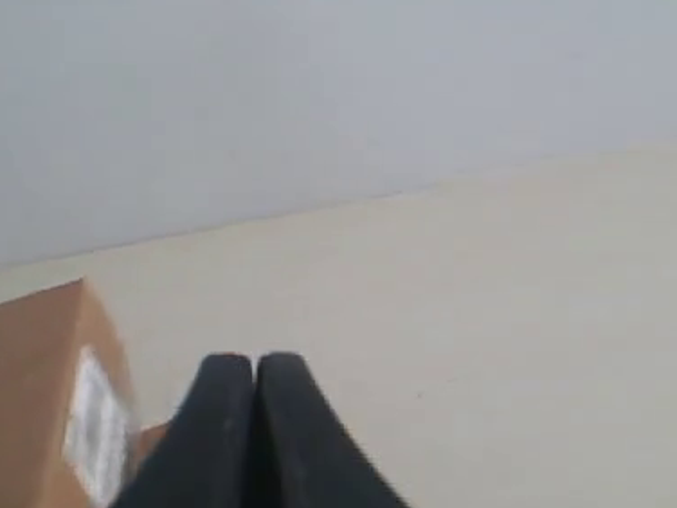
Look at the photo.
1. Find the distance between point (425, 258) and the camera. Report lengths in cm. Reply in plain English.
The z-distance from the camera to point (425, 258) is 61.5 centimeters.
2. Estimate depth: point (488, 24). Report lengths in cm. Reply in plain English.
Along the camera's viewing axis, point (488, 24) is 63.5 centimeters out.
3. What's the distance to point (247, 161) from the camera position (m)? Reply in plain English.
Point (247, 161) lies at roughly 0.700 meters from the camera.
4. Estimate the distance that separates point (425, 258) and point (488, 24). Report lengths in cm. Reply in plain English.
As the crow flies, point (425, 258) to point (488, 24) is 17.4 centimeters.
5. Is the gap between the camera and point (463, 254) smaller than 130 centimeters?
yes
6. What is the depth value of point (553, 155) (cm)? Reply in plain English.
Point (553, 155) lies at roughly 68.9 centimeters from the camera.
